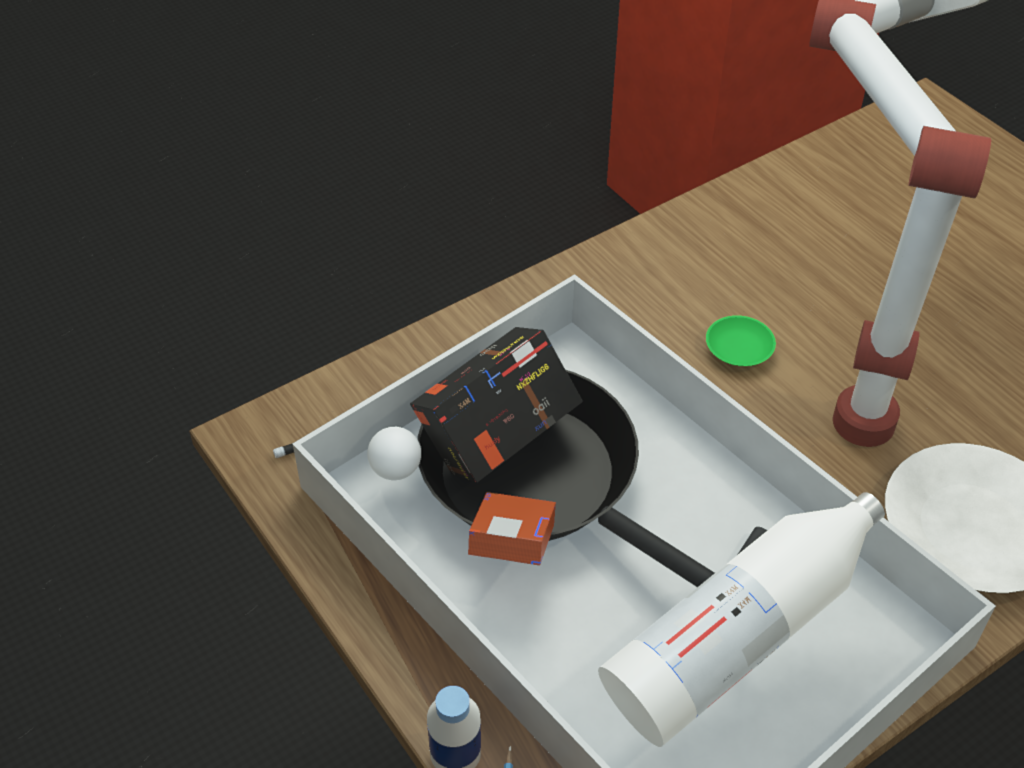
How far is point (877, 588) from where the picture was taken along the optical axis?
4.553ft

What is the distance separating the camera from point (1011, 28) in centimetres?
318.3

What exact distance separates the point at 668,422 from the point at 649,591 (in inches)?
9.06

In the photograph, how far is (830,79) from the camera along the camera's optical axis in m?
2.516

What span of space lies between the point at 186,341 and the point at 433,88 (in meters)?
0.892

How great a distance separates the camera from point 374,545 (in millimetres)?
1373

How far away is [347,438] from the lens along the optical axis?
1471mm

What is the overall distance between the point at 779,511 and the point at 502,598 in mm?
318

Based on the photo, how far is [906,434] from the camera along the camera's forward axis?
5.019ft

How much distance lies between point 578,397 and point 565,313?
179 mm

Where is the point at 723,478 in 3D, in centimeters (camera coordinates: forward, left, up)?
(148.2, -23.2, -10.4)

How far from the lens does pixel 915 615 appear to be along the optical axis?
1.366m

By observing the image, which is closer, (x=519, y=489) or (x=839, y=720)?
(x=839, y=720)

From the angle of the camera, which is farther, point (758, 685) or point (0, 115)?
point (0, 115)

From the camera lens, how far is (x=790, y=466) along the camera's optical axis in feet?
4.697

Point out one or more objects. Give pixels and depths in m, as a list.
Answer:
- ball [394,453]: 1.400 m

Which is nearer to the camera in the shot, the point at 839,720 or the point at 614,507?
the point at 839,720

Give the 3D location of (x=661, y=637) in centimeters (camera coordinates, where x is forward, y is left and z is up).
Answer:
(120.0, -13.3, -22.6)
